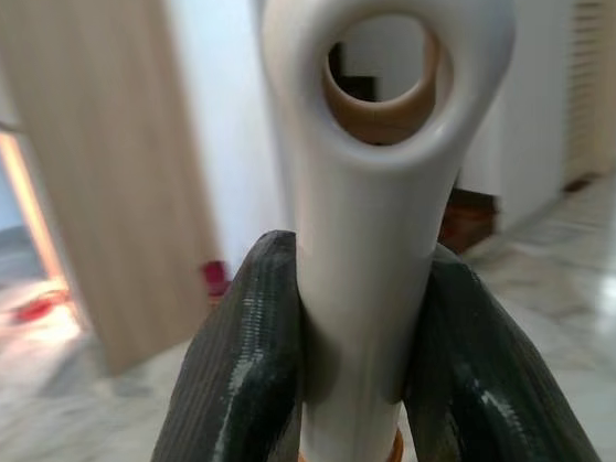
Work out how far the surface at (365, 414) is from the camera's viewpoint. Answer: Roughly 8.1 cm.
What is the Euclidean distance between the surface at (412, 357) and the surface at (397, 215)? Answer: I get 3.1 cm.
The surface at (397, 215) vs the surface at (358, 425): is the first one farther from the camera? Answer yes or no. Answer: No
